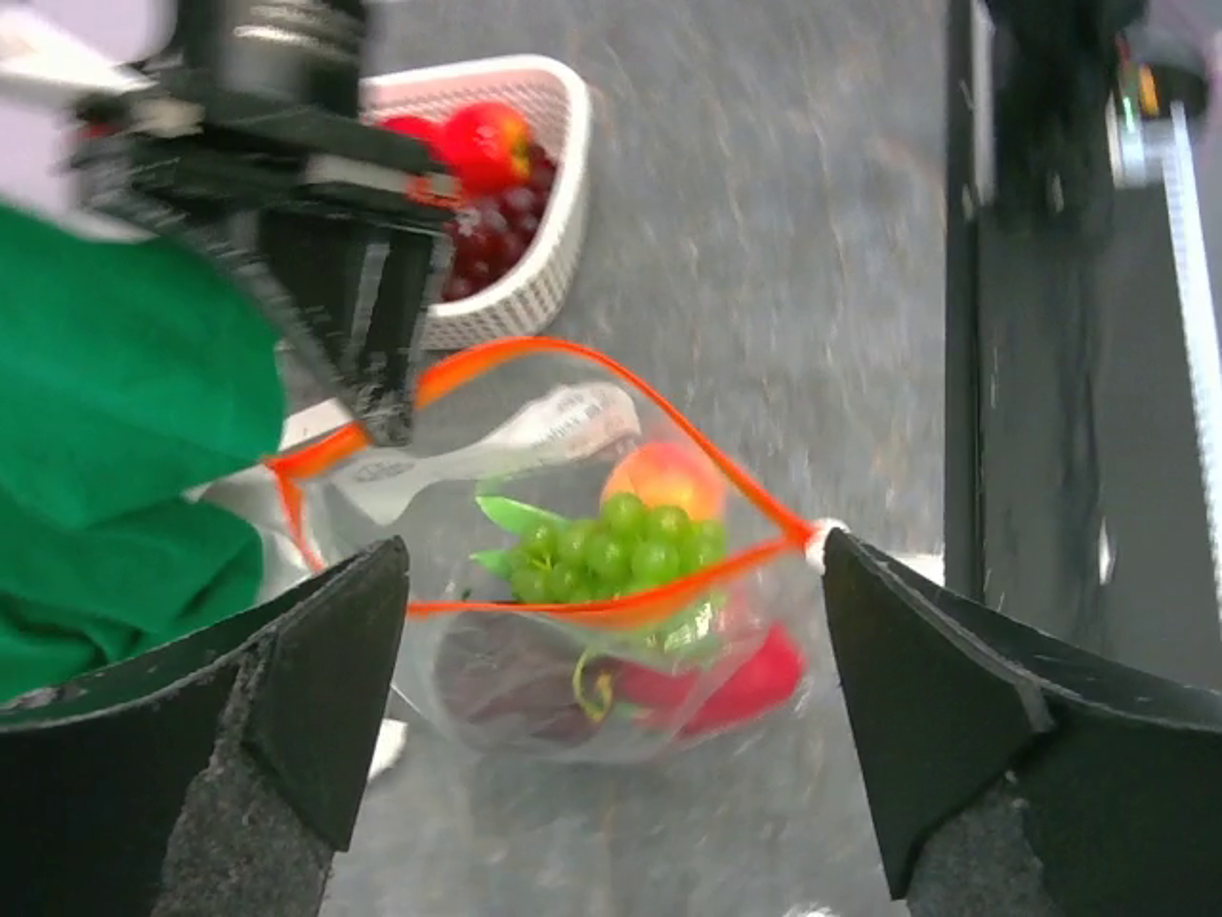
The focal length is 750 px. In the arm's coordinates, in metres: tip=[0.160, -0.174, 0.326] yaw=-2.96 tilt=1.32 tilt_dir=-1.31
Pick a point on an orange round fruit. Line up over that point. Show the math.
Orange round fruit: at (661, 472)
Spot straight below the gripper: (791, 717)
Offset right in the picture ≈ -0.031 m
Offset up in the picture ≈ 0.091 m
Picture right, in the arm's axes = (cos(yaw), sin(yaw)) = (cos(-2.96), sin(-2.96)) = (-0.984, -0.181)
Picture up, in the arm's axes = (-sin(yaw), cos(yaw)) = (0.181, -0.984)
Move = offset right × picture right + offset up × picture up = -0.031 × (-0.984, -0.181) + 0.091 × (0.181, -0.984) = (0.047, -0.084) m
Target = tip + move = (0.160, -0.174) + (0.047, -0.084) = (0.207, -0.258) m
Distance to move = √(0.047² + (-0.084)²) = 0.096 m
Already lined up (within 0.02 m)? 0.096 ≥ 0.02, so no
